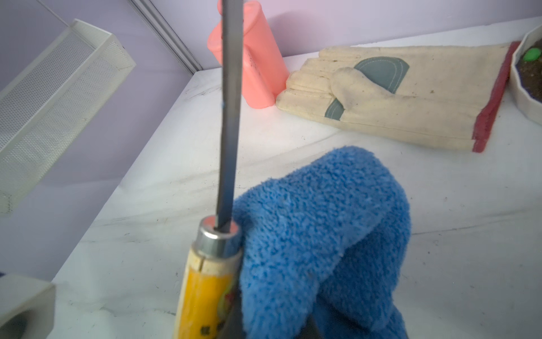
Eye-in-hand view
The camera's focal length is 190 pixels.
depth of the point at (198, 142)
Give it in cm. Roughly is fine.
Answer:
approx. 39 cm
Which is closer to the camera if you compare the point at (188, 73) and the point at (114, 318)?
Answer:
the point at (114, 318)
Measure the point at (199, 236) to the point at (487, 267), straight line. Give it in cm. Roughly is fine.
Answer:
approx. 20 cm
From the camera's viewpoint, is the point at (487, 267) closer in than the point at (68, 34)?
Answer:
yes
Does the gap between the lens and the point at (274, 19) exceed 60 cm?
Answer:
no
